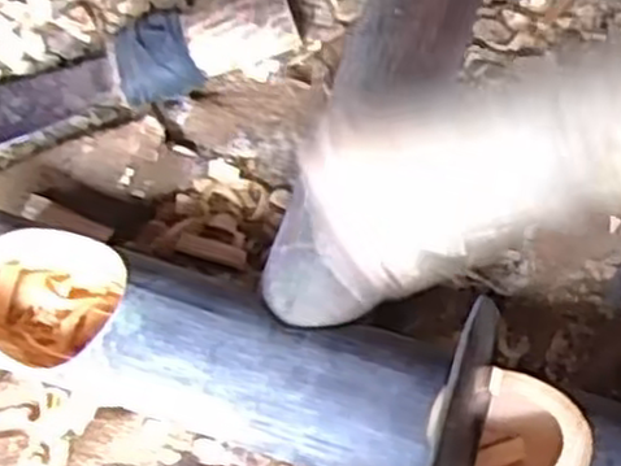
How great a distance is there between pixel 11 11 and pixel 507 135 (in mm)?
381

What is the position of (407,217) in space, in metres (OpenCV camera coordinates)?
(0.038, -0.006, 0.372)

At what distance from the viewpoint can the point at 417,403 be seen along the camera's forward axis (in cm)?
43.1

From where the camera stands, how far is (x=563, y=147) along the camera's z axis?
35.3 cm

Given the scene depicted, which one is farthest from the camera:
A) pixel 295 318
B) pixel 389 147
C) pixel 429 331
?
pixel 429 331

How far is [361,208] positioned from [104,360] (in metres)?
0.17

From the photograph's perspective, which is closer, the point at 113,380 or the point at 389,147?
the point at 389,147

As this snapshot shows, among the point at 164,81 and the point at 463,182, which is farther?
the point at 164,81

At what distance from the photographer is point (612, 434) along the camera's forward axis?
421 mm

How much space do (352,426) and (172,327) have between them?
0.323 feet

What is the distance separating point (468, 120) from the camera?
1.164 ft

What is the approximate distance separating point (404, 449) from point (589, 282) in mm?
163

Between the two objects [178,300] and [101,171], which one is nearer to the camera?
[178,300]

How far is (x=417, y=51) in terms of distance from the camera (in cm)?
50.8

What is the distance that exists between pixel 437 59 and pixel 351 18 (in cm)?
10.4

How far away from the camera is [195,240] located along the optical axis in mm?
542

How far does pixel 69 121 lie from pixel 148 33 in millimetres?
72

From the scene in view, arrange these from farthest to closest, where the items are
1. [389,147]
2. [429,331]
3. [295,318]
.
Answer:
[429,331] > [295,318] > [389,147]

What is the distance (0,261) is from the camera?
20.89 inches

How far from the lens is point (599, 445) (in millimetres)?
419

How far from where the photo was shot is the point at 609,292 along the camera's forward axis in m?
0.52

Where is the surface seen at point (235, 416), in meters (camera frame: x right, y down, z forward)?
(-0.036, 0.088, 0.452)

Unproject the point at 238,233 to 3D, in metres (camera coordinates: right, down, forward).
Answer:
(-0.041, 0.000, 0.549)
